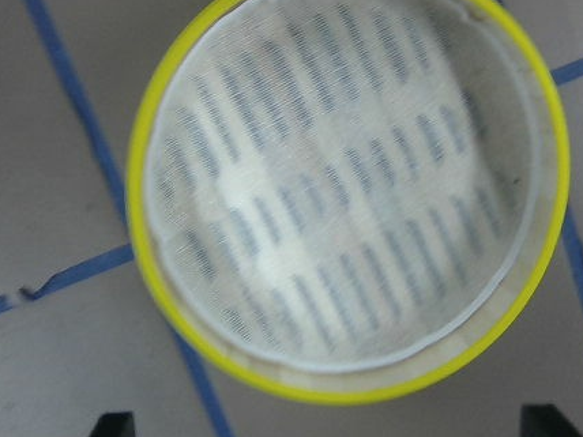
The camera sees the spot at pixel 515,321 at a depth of 0.37m.
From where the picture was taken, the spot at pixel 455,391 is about 0.37m away.
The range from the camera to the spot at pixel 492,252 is 0.35m.
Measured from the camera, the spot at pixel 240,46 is 0.32m away.
